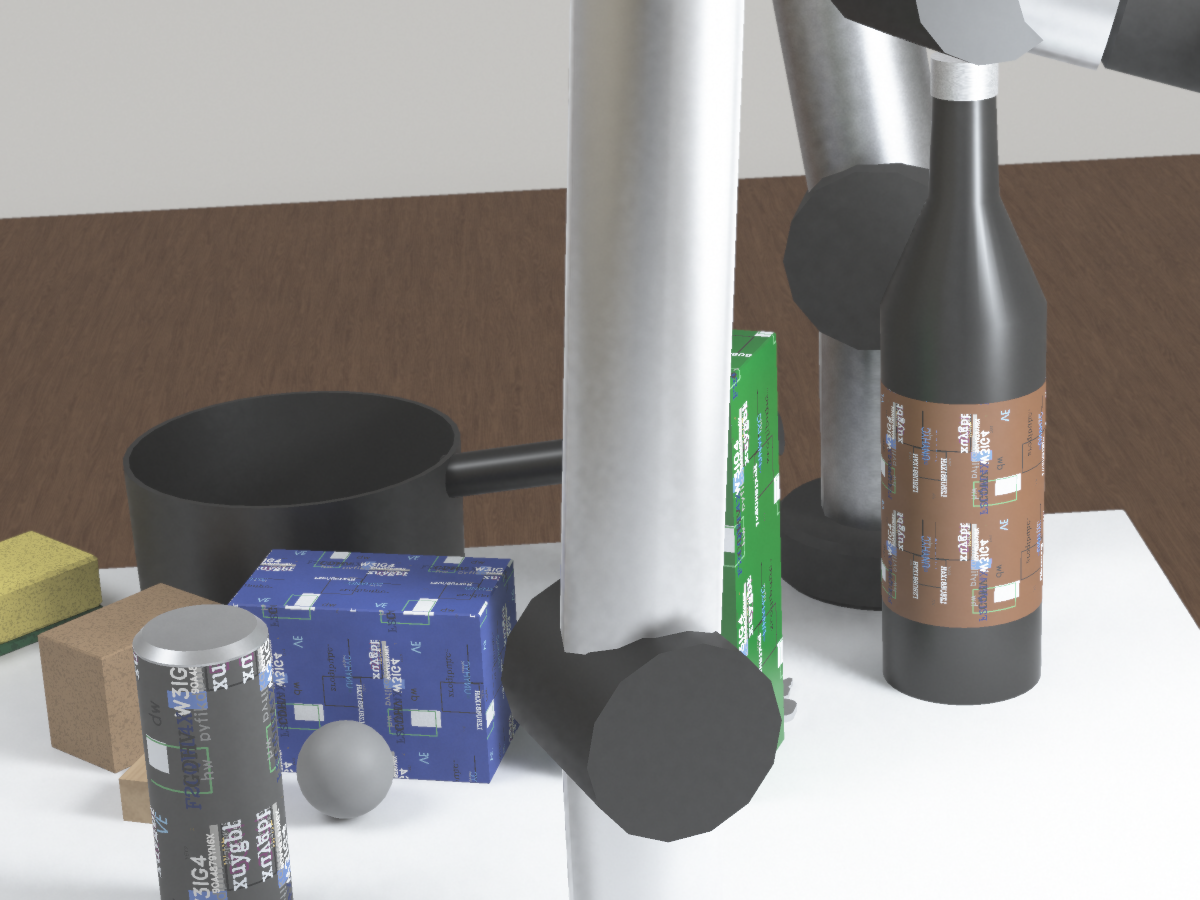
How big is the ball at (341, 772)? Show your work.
Real size ≈ 4.2 cm
Endpoints: (310, 803), (379, 735)
Size in the image = √((379 − 310)² + (803 − 735)²) = 97 px
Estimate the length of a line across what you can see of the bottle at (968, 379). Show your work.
Real size ≈ 7.5 cm
Endpoints: (880, 379), (1045, 379)
Size in the image = 1045 − 880 = 165 px
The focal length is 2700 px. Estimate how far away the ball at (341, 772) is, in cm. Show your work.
Depth = focal length × real size ÷ size in the image = 2700 × 4.2 ÷ 97 = 116.9 cm
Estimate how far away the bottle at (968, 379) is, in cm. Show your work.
Depth = focal length × real size ÷ size in the image = 2700 × 7.5 ÷ 165 = 122.7 cm
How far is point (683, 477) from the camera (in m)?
0.916
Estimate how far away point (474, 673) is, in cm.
119.7
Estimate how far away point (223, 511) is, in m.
1.291
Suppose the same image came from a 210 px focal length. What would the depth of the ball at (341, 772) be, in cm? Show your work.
Depth = focal length × real size ÷ size in the image = 210 × 4.2 ÷ 97 = 9.1 cm
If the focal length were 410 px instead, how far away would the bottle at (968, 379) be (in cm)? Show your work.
Depth = focal length × real size ÷ size in the image = 410 × 7.5 ÷ 165 = 18.6 cm
